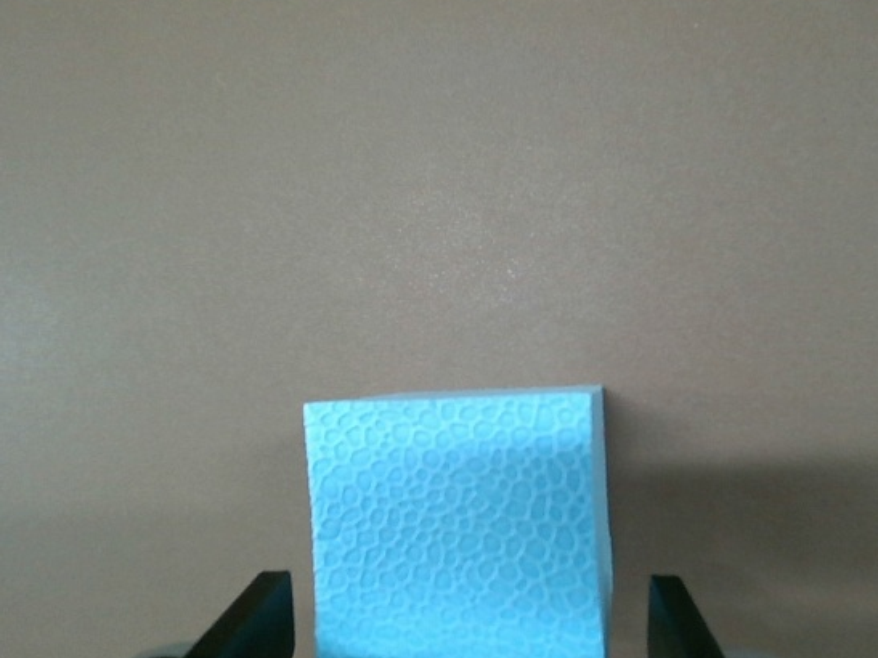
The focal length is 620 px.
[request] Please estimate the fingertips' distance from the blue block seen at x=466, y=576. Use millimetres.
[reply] approx 45 millimetres
